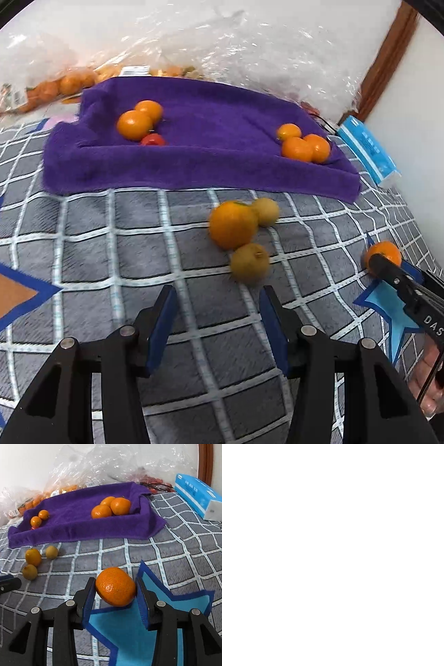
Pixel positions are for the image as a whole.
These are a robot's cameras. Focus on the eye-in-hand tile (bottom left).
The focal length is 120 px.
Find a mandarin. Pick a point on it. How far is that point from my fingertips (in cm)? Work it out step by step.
Where the fingertips would meet: pixel (116, 583), depth ≈ 12.9 cm
Mandarin: pixel (116, 586), depth ≈ 9.9 cm
Forward = object depth − fingertip depth = 9.9 − 12.9 = -3.0 cm
Right of the fingertips ≈ -0.1 cm
Down from the fingertips ≈ -0.6 cm
Distance = √(forward² + right² + down²) = √((-3.0)² + (-0.1)² + (-0.6)²) = 3.1 cm
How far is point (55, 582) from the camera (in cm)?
15.8
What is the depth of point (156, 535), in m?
0.194
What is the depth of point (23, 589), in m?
0.150
